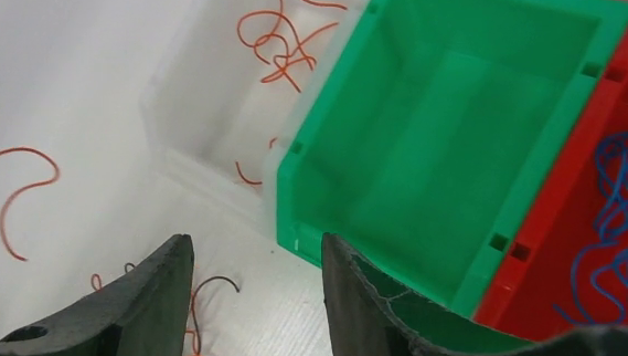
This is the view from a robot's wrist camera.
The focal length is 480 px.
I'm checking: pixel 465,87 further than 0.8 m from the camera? No
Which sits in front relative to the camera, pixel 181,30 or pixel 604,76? Pixel 604,76
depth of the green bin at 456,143 0.317 m
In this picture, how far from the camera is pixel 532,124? 0.305 m
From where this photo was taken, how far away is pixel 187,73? 0.327 m
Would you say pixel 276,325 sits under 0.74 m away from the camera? Yes
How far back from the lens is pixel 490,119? 0.314 m
